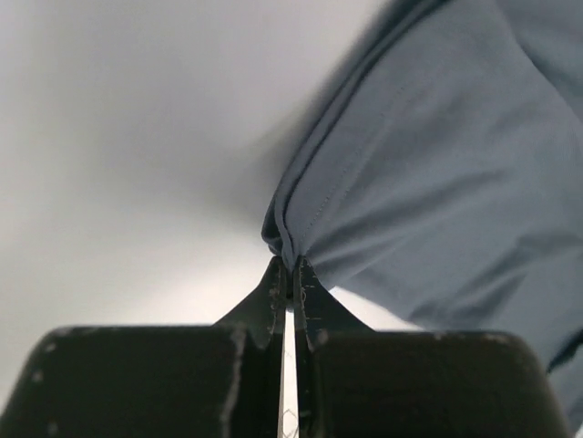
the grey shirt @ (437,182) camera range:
19.2 cm
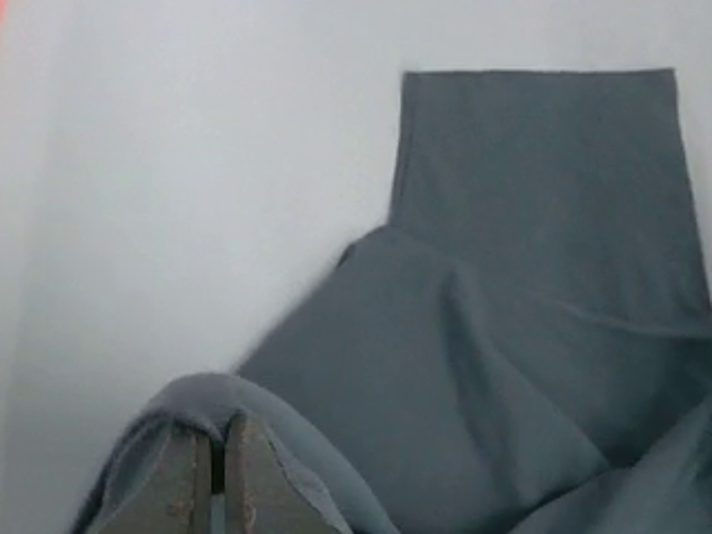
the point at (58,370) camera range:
45.3 cm
